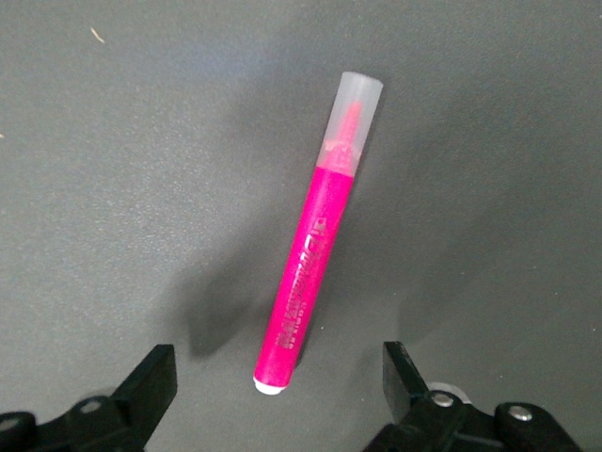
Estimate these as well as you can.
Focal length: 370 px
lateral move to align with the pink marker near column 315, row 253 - right 0.6in
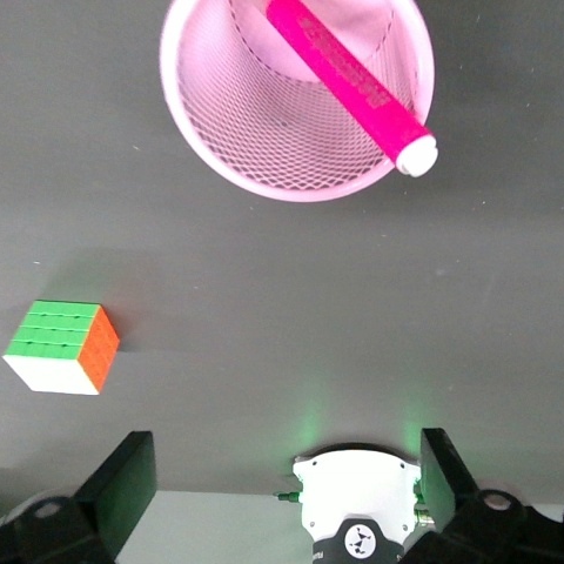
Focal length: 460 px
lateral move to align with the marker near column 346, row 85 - right 0.8in
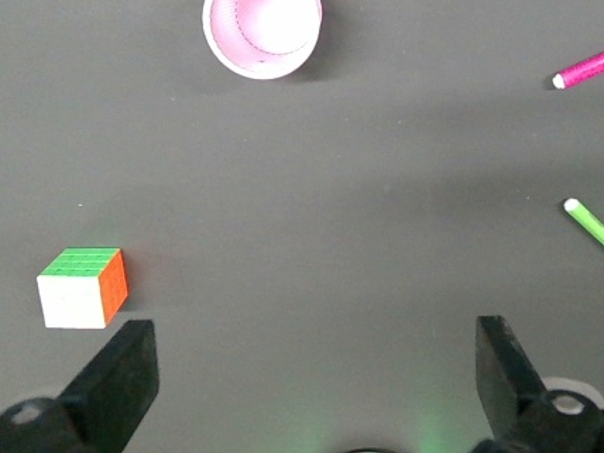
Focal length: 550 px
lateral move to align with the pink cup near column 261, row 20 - left 3.0in
